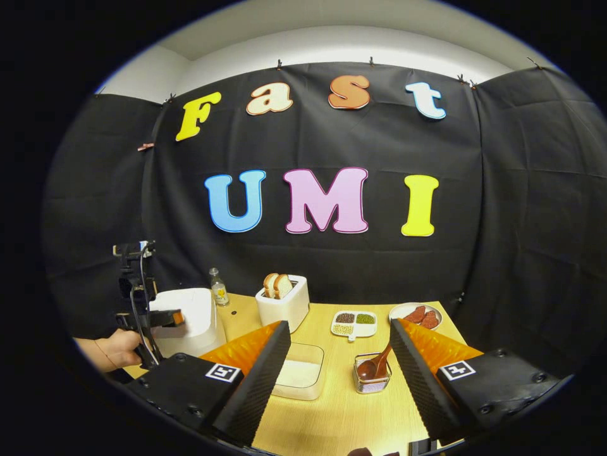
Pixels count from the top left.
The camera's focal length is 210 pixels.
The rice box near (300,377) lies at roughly 386 millimeters from the camera.
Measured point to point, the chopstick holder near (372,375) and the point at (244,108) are 1254 millimeters apart.
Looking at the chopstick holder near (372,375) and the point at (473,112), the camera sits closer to the chopstick holder near (372,375).
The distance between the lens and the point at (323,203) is 847 millimeters.
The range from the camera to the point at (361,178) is 801 millimeters.
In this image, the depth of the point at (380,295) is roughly 841 millimeters.
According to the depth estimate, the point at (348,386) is 339 millimeters from the camera.
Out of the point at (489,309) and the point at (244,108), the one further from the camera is the point at (244,108).
